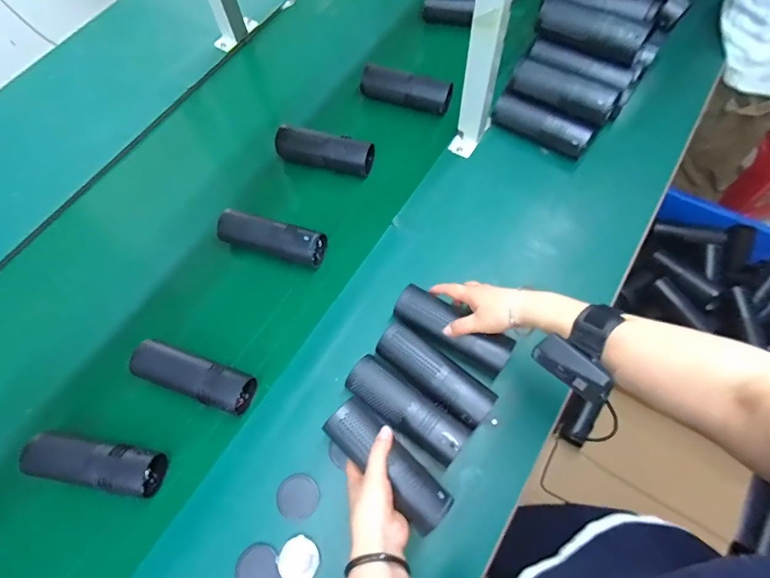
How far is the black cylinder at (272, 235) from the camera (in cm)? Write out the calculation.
Edge pixels: (217, 221), (324, 253)
Actual span ~ 17.3 cm
Apparent span = sqrt((324 - 217)**2 + (253 - 221)**2) = 112 px
Focal length ~ 430 px
Distance = focal length * actual span / apparent span = 430 * 17.3 / 112 = 66.4 cm
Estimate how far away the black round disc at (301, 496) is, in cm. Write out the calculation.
Edge pixels: (298, 473), (298, 519)
Actual span ~ 5.7 cm
Apparent span = 519 - 473 = 46 px
Distance = focal length * actual span / apparent span = 430 * 5.7 / 46 = 53.3 cm
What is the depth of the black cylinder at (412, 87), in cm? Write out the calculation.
Edge pixels: (360, 78), (450, 100)
Actual span ~ 16.4 cm
Apparent span = sqrt((450 - 360)**2 + (100 - 78)**2) = 93 px
Distance = focal length * actual span / apparent span = 430 * 16.4 / 93 = 75.8 cm
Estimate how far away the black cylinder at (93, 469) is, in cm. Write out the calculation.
Edge pixels: (23, 448), (163, 478)
Actual span ~ 17.7 cm
Apparent span = sqrt((163 - 23)**2 + (478 - 448)**2) = 143 px
Distance = focal length * actual span / apparent span = 430 * 17.7 / 143 = 53.2 cm
